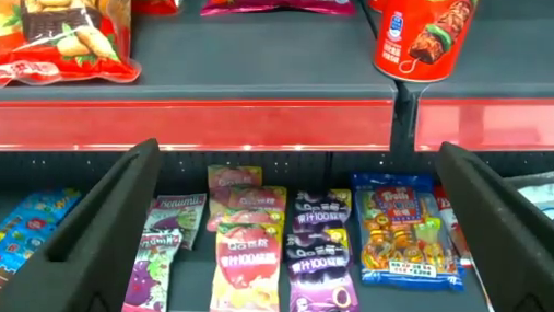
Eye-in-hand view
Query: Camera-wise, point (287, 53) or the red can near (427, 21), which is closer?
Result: The red can near (427, 21), by the look of it.
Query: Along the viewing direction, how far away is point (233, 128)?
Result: Estimated at 27.1 cm.
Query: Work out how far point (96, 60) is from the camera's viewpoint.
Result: That's 28.2 cm.
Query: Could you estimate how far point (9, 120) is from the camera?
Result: 27.9 cm from the camera.
